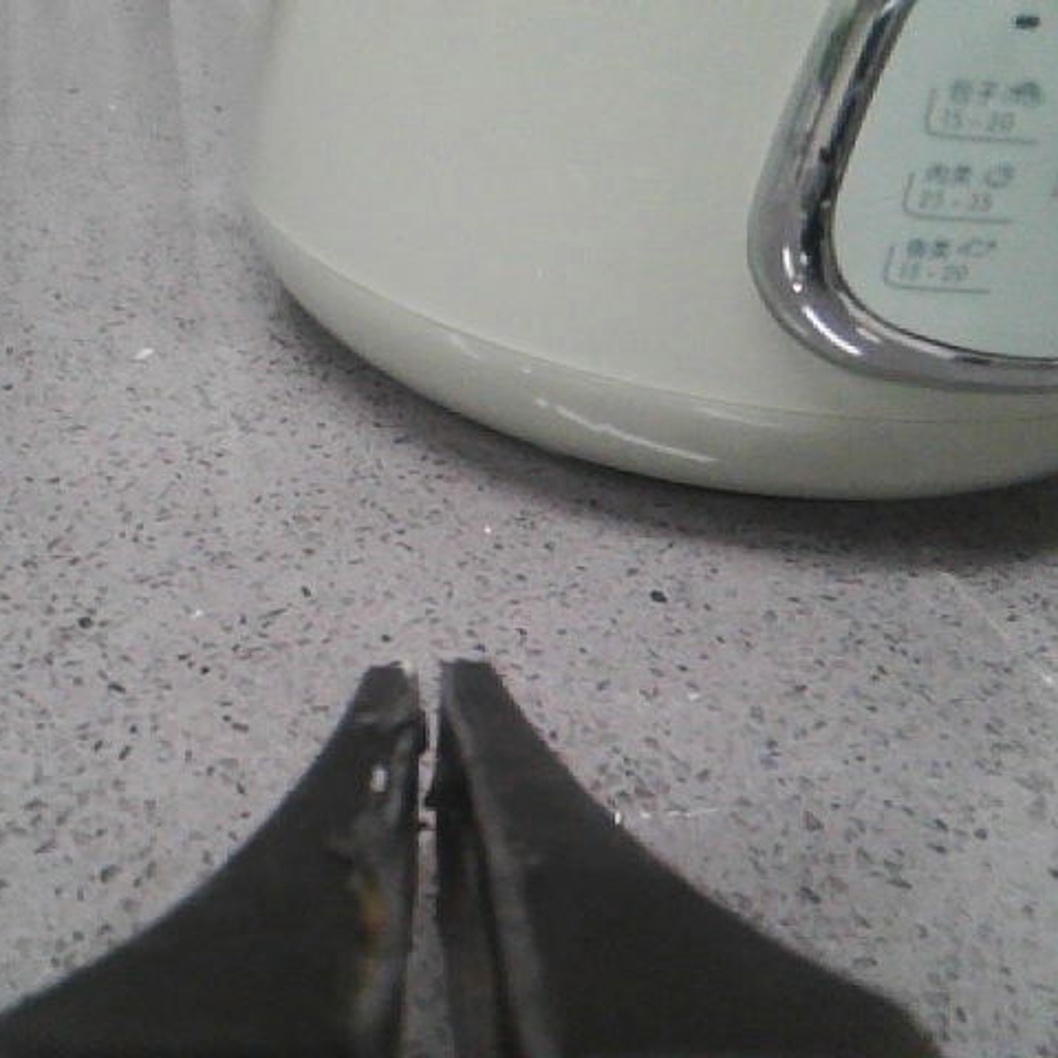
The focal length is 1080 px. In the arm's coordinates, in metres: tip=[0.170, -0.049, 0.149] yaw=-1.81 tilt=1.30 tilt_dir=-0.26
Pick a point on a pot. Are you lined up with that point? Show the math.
Pot: pixel (602, 221)
Spot straight below the gripper: (382, 1002)
Offset right in the picture ≈ 0.027 m
Offset up in the picture ≈ 0.100 m
Picture right, in the arm's axes = (cos(yaw), sin(yaw)) = (cos(-1.81), sin(-1.81)) = (-0.237, -0.972)
Picture up, in the arm's axes = (-sin(yaw), cos(yaw)) = (0.972, -0.237)
Move = offset right * picture right + offset up * picture up = 0.027 * (-0.237, -0.972) + 0.100 * (0.972, -0.237) = (0.091, -0.050) m
New position = tip + move = (0.170, -0.049) + (0.091, -0.050) = (0.261, -0.099) m
Distance to move = sqrt(0.091^2 + (-0.050)^2) = 0.104 m
Lined up (within 0.02 m)? 0.104 >= 0.02, so no
